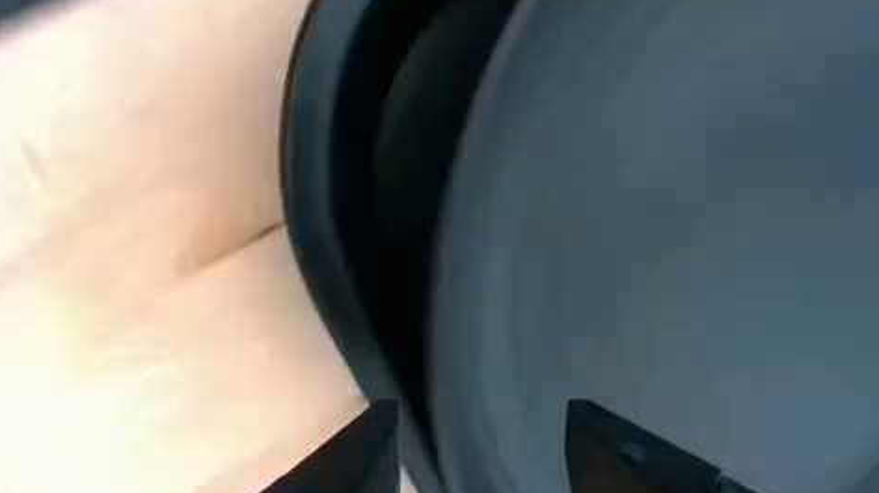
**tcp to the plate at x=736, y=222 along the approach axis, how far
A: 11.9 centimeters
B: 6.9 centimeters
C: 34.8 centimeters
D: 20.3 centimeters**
B: 6.9 centimeters

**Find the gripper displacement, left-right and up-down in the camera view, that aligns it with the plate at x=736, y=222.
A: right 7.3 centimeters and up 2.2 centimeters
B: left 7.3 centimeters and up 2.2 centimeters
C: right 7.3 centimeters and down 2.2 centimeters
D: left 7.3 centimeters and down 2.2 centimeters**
A: right 7.3 centimeters and up 2.2 centimeters

